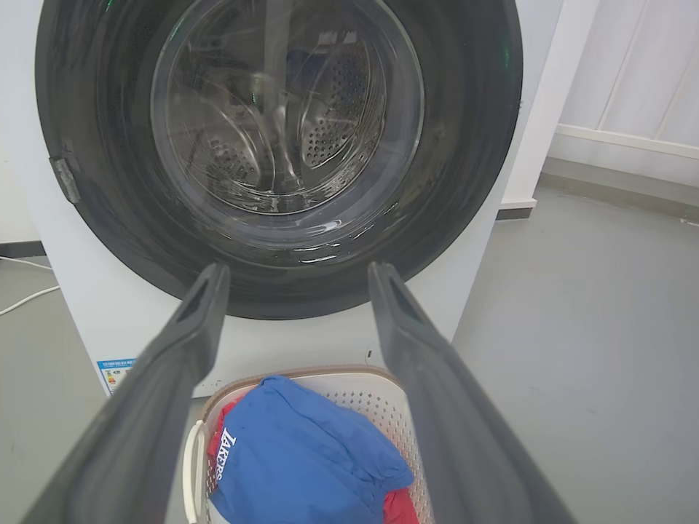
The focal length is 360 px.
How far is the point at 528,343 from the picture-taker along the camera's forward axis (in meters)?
0.85

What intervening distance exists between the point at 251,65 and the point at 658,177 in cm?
194.7

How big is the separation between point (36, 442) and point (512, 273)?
115.1 cm

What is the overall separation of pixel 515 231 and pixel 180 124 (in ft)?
3.89

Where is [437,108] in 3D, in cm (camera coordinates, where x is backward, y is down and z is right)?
(-40.1, -17.0, 9.5)

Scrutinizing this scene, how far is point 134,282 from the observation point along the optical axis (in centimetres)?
44.1

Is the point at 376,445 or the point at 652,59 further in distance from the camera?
the point at 652,59

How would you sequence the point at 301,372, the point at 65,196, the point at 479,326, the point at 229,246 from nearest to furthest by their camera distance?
the point at 65,196
the point at 229,246
the point at 301,372
the point at 479,326

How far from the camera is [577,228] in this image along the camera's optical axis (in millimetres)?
1336

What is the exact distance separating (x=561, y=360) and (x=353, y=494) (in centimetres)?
57.8

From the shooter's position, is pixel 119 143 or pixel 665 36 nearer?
pixel 119 143

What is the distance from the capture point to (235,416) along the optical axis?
1.510 feet

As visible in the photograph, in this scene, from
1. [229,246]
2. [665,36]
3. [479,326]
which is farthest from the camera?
[665,36]

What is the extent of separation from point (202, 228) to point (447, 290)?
1.294 ft

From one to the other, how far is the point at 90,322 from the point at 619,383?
97.1cm

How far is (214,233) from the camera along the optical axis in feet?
1.41

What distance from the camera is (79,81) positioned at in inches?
11.36

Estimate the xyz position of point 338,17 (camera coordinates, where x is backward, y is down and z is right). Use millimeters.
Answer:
(-364, -256, -12)

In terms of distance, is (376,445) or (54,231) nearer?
(54,231)

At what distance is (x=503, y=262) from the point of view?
1.12 meters

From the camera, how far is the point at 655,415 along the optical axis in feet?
2.35

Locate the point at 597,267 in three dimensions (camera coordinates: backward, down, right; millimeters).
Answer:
(-1128, 15, 724)

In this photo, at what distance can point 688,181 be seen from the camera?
1608 millimetres
